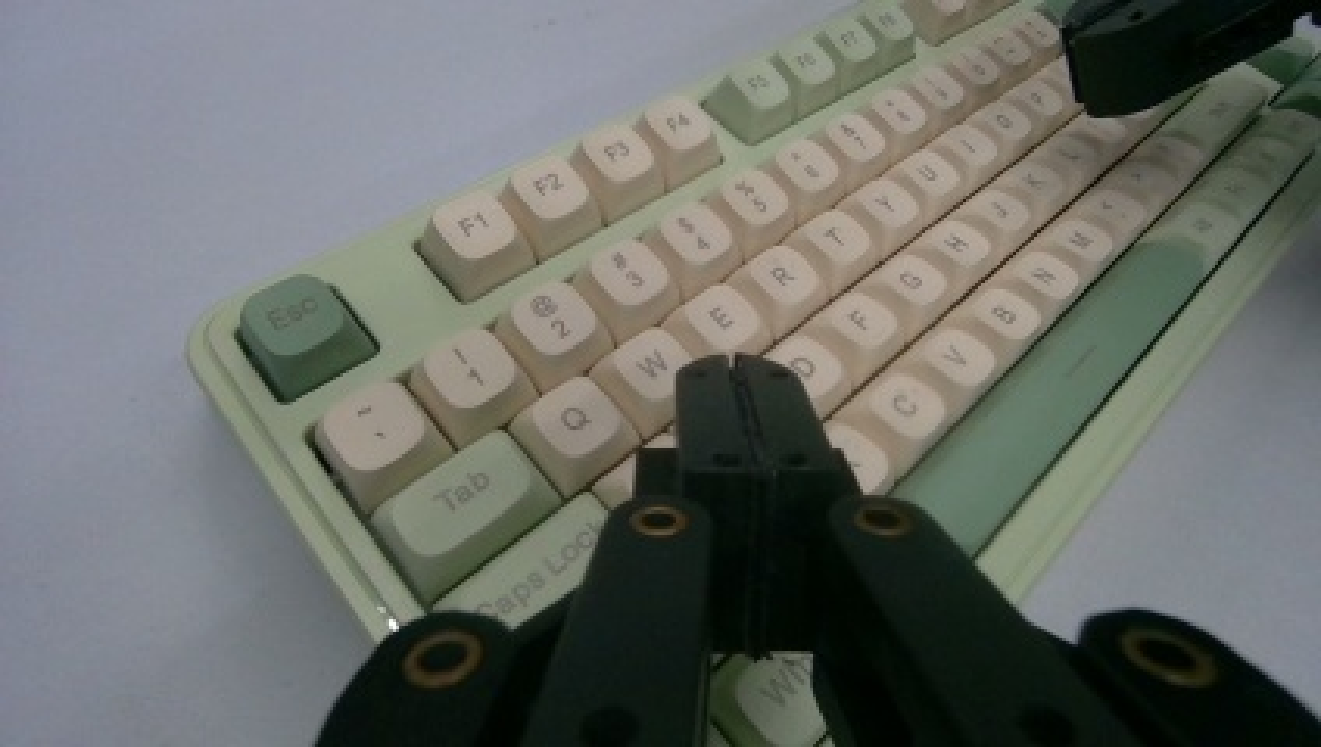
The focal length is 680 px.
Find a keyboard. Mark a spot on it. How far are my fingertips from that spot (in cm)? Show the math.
Where the fingertips would meet: pixel (718, 419), depth ≈ 11.4 cm
Keyboard: pixel (864, 213), depth ≈ 16.2 cm
Ahead = object depth − fingertip depth = 16.2 − 11.4 = 4.8 cm
Right of the fingertips ≈ 3.9 cm
Down from the fingertips ≈ -4.6 cm
Straight-line distance = √(ahead² + right² + down²) = √(4.8² + 3.9² + (-4.6)²) = 7.7 cm
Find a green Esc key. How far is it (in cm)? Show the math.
Location: (303, 337)
Edges: (254, 357), (347, 306)
Apparent span = √((347 − 254)² + (357 − 306)²) = 106 px
True span ≈ 1.8 cm
Distance from the camera = focal length × true span / apparent span = 680 × 1.8 / 106 = 11.5 cm
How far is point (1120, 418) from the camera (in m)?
0.14
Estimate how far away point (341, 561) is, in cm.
11.0
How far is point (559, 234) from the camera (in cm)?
14.6
